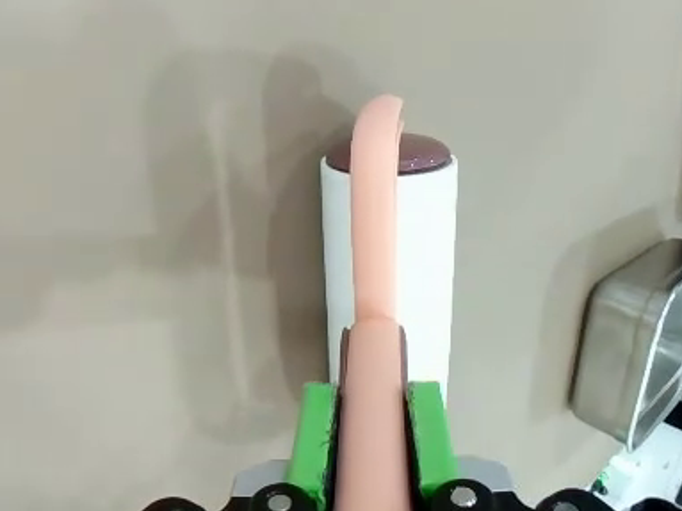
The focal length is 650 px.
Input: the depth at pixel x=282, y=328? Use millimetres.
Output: 226 millimetres.
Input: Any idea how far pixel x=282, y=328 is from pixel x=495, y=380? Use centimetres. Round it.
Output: Roughly 17 centimetres.
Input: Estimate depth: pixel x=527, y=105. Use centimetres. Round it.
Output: Pixel x=527, y=105 sits about 30 centimetres away.
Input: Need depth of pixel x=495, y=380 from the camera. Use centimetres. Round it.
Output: 35 centimetres or so.
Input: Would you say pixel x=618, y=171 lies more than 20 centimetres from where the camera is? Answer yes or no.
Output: yes
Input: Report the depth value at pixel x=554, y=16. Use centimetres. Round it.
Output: I'd estimate 29 centimetres.
